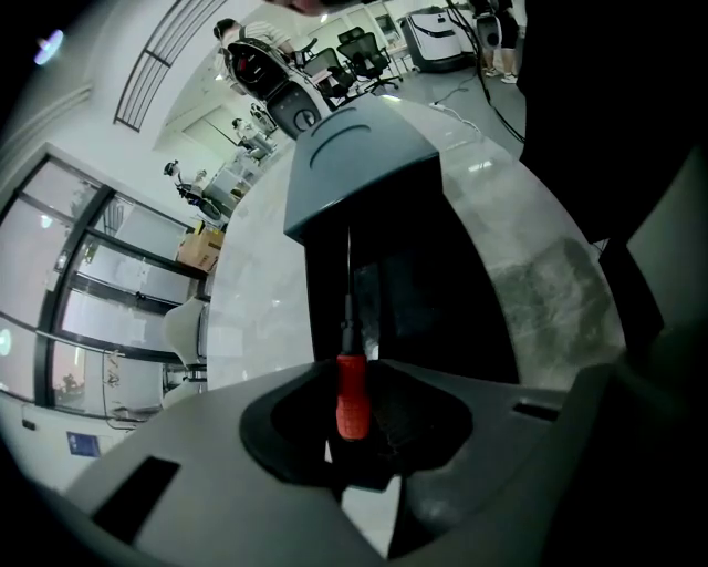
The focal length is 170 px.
**Question:** How much distance lies between point x=214, y=164 and the open black box seen at x=443, y=298, point to point?
**Answer:** 206.7 inches or so.

**Question:** How much distance separates the camera from the open black box seen at x=443, y=298?
**Answer:** Estimated at 5.6 inches.

**Question:** How much distance lies between point x=200, y=251 and point x=239, y=250, point to point?
**Answer:** Estimated: 111.4 inches.

**Question:** Which has more distance from the camera: point x=233, y=336 or point x=208, y=267?
**Answer:** I think point x=208, y=267.

**Question:** Point x=247, y=240 vs point x=425, y=323: is the first one farther from the camera? (yes/no)
**Answer:** Yes.

**Question:** Need the closer of point x=239, y=250 and point x=200, y=251 to the camera.
**Answer:** The closer one is point x=239, y=250.

**Question:** Let me know the depth of point x=214, y=164.
**Answer:** Depth: 112.3 inches.

